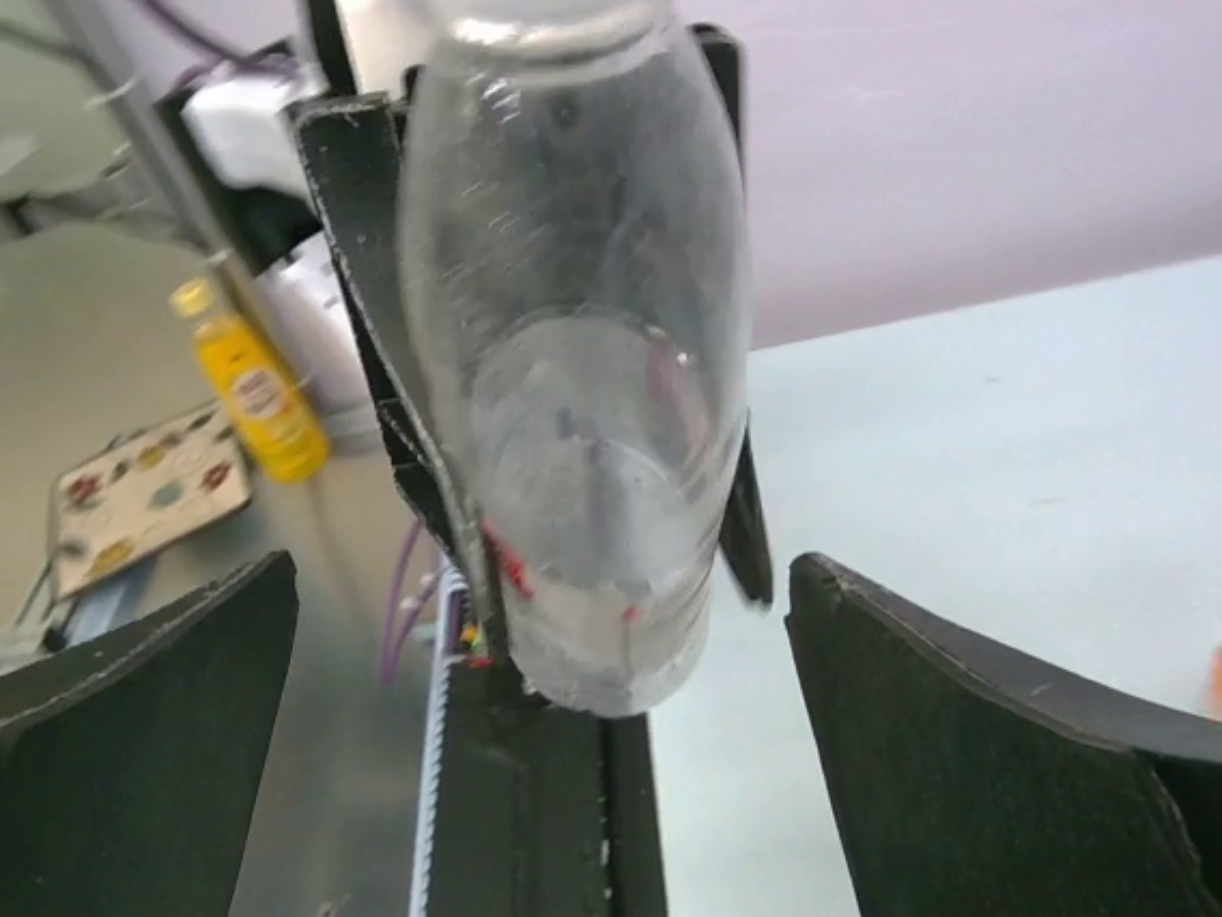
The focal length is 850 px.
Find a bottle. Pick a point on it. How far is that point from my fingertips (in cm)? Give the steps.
Where the fingertips would meet: at (540, 565), depth ≈ 14.9 cm
Bottle: at (282, 433), depth ≈ 81.6 cm
Forward = object depth − fingertip depth = 81.6 − 14.9 = 66.7 cm
Right of the fingertips ≈ -25.5 cm
Down from the fingertips ≈ -5.2 cm
Straight-line distance = √(forward² + right² + down²) = √(66.7² + (-25.5)² + (-5.2)²) = 71.6 cm
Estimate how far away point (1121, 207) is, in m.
0.773
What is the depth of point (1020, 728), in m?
0.075
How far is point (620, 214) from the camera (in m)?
0.118
